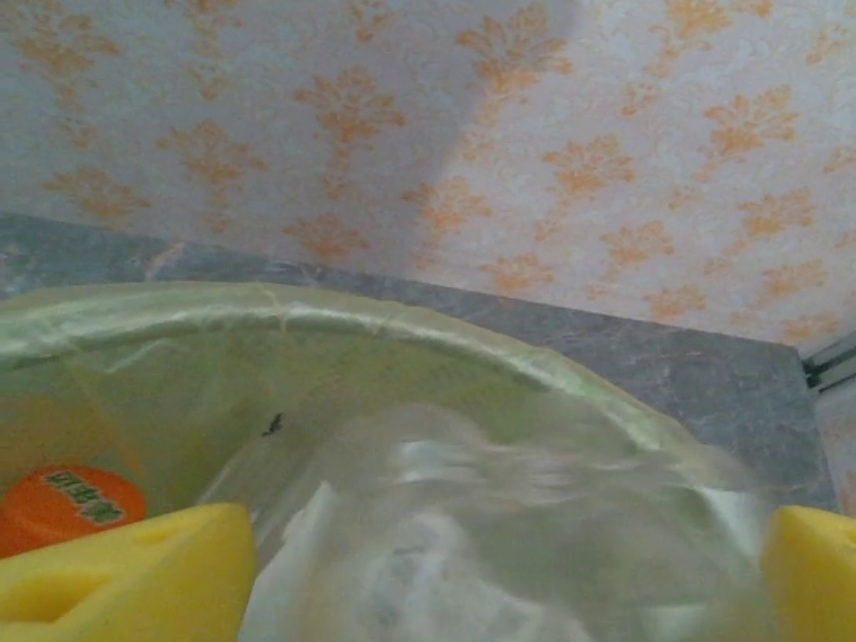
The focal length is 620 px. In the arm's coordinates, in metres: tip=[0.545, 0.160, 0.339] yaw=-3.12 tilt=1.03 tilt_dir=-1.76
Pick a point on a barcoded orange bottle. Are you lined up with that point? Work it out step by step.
Barcoded orange bottle: at (65, 503)
Where the gripper would land if it went straight down: (335, 634)
Offset right in the picture ≈ -0.084 m
Offset up in the picture ≈ 0.016 m
Picture right, in the arm's axes = (cos(yaw), sin(yaw)) = (cos(-3.12), sin(-3.12)) = (-1.000, -0.022)
Picture up, in the arm's axes = (-sin(yaw), cos(yaw)) = (0.022, -1.000)
Move = offset right × picture right + offset up × picture up = -0.084 × (-1.000, -0.022) + 0.016 × (0.022, -1.000) = (0.084, -0.014) m
New position = tip + move = (0.545, 0.160) + (0.084, -0.014) = (0.629, 0.146) m
Length of the move = √(0.084² + (-0.014)²) = 0.085 m
Lined up (within 0.02 m)? 0.085 ≥ 0.02, so no
